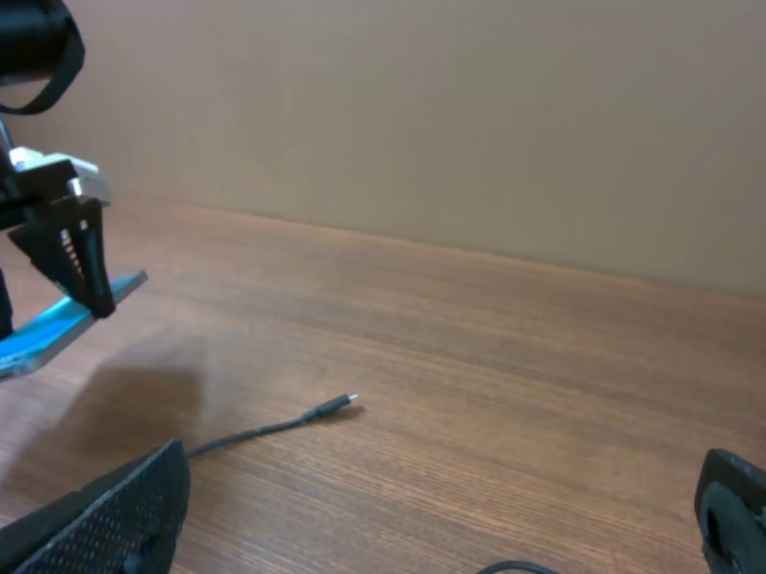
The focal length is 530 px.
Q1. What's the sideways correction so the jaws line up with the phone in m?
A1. 0.247 m left

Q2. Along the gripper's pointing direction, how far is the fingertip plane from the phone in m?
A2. approx. 0.208 m

